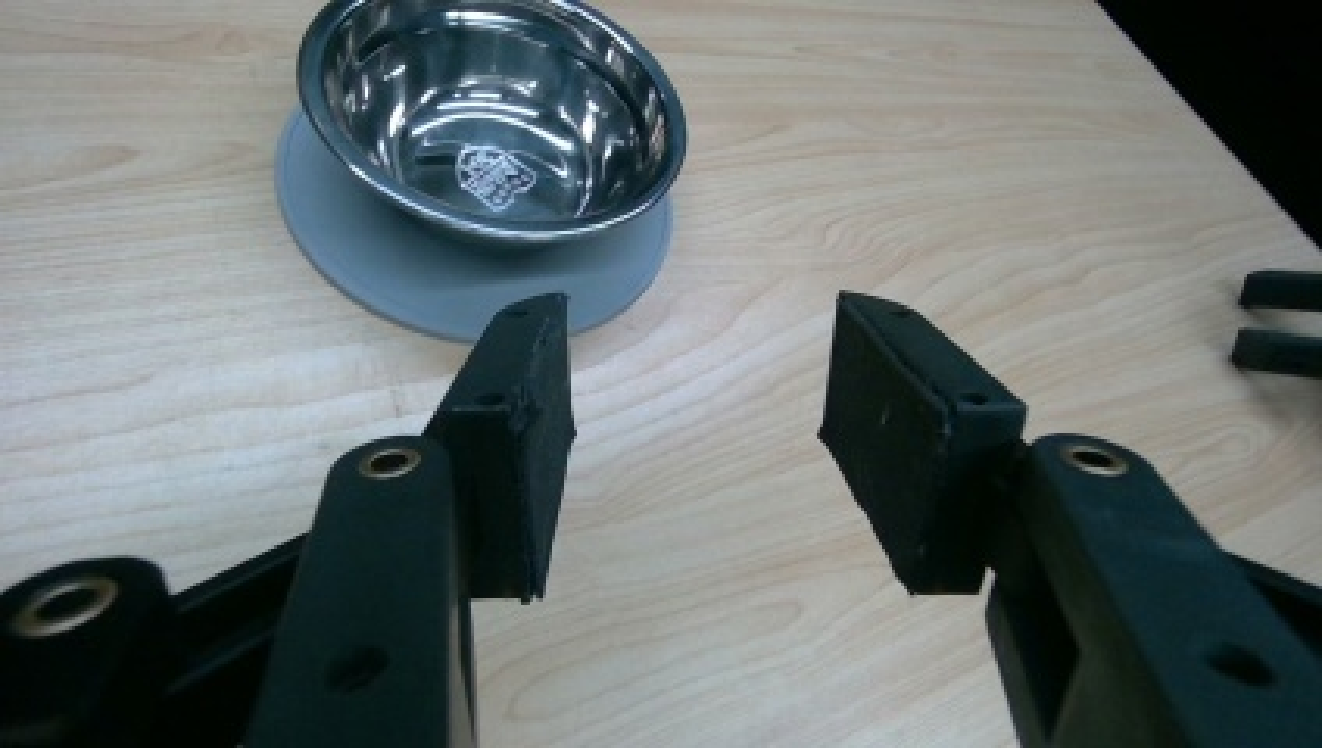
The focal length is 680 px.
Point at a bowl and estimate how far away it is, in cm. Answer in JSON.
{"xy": [494, 110], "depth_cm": 29.0}
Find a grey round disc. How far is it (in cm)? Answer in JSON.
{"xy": [428, 282], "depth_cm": 25.1}
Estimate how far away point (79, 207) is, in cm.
22.6
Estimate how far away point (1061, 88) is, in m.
0.491
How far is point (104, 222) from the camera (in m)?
0.227
